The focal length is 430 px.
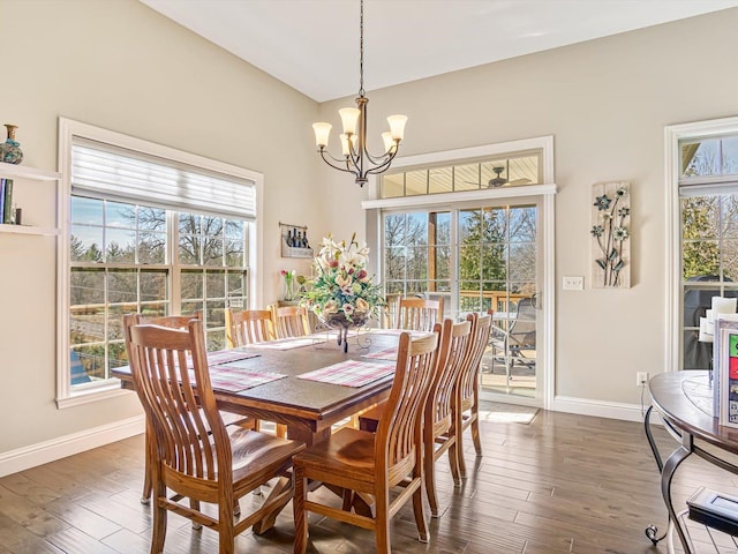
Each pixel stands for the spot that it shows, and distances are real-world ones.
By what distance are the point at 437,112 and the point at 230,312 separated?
3.10 m

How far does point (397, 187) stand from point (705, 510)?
3957 mm

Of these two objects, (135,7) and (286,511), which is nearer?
(286,511)

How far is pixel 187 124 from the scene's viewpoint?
3777 mm

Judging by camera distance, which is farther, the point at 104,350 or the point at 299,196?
the point at 299,196

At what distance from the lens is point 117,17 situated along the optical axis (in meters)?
3.25

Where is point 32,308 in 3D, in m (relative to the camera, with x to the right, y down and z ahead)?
(-2.19, 0.21, 2.82)

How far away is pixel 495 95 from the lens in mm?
4336

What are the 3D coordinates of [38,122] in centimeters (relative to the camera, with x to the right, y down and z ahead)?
(-216, -101, 284)

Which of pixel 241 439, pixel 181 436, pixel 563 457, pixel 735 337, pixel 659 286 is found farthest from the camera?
pixel 659 286

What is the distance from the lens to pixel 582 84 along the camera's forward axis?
155 inches

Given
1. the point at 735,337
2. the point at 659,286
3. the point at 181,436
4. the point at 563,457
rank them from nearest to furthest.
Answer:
the point at 735,337
the point at 181,436
the point at 563,457
the point at 659,286

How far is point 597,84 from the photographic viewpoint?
388 centimetres

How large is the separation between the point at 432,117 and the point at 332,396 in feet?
12.4

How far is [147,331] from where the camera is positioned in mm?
1629

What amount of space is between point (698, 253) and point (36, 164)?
4998mm

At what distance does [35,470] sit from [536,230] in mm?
4327

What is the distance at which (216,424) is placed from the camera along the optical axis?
5.28 feet

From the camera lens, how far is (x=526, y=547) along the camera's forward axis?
1980 mm

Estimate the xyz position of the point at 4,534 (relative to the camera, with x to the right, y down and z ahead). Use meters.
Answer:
(-1.74, 1.23, 2.07)

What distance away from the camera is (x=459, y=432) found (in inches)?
104

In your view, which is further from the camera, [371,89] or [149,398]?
[371,89]

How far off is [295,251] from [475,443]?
290cm
